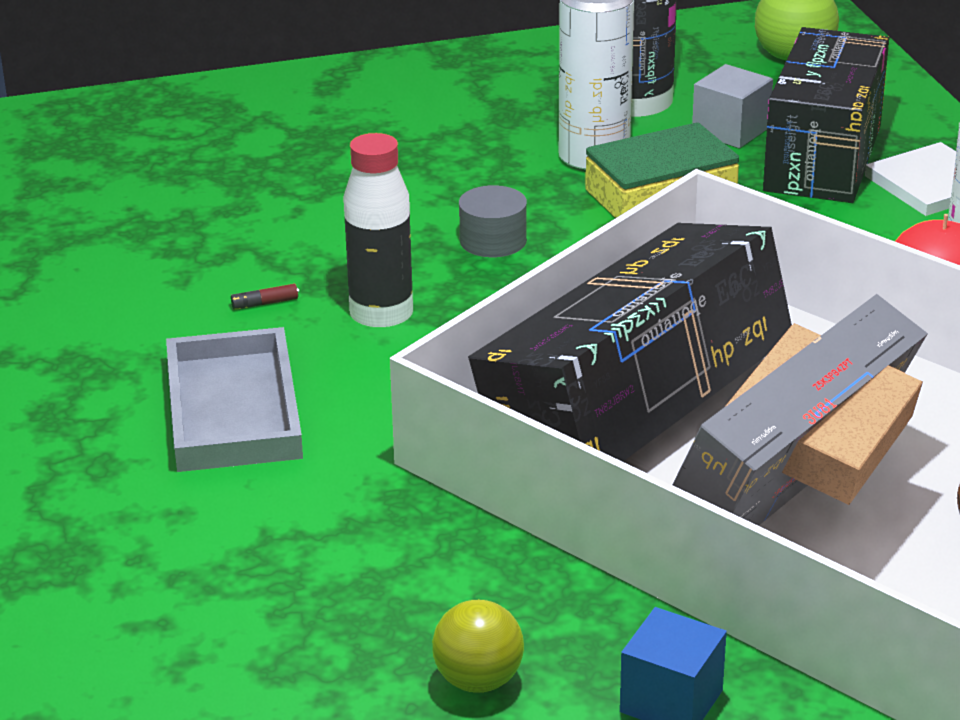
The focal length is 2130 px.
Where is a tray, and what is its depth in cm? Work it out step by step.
Position in the image: (232, 400)
Opposite edges: (171, 405), (294, 393)
Apparent size = √((294 − 171)² + (405 − 393)²) = 124 px
Real size ≈ 7.5 cm
Distance from the camera = focal length × real size ÷ apparent size = 2130 × 7.5 ÷ 124 = 128.8 cm
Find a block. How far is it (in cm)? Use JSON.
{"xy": [732, 104], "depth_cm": 158.6}
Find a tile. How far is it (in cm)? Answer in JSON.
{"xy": [918, 177], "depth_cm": 154.1}
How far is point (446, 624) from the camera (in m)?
1.081
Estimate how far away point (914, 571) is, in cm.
117.2
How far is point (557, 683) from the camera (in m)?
1.104
